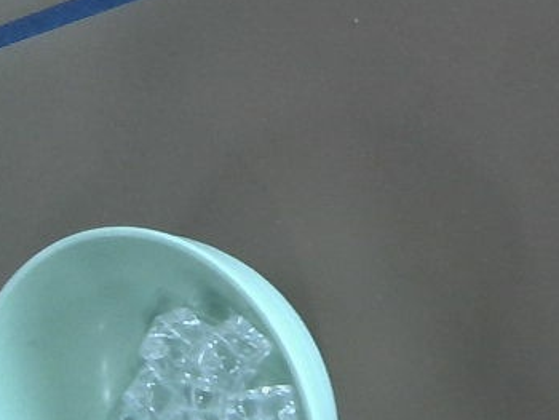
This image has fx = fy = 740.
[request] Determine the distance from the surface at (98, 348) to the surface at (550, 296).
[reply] I get 16.7 cm.
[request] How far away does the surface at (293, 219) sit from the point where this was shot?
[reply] About 27.9 cm.
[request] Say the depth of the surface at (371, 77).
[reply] 26.3 cm.
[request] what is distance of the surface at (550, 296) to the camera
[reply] Estimated at 23.8 cm.
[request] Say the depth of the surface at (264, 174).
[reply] I'd estimate 28.4 cm.
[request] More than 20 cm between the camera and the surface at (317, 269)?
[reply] Yes.
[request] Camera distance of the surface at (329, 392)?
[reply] The depth is 25.5 cm.
